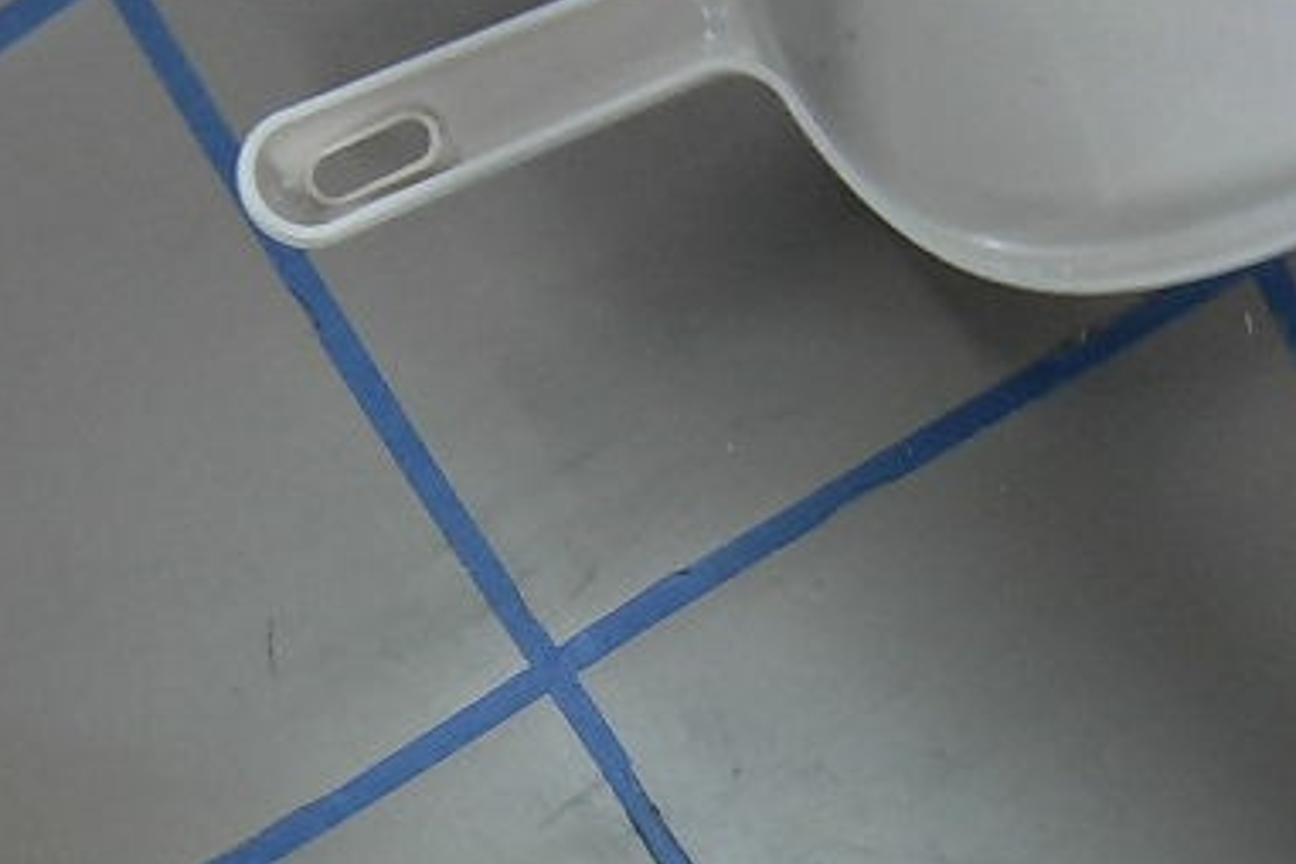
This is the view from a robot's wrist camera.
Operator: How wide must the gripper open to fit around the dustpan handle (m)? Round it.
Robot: 0.03 m
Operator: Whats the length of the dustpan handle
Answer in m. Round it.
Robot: 0.13 m
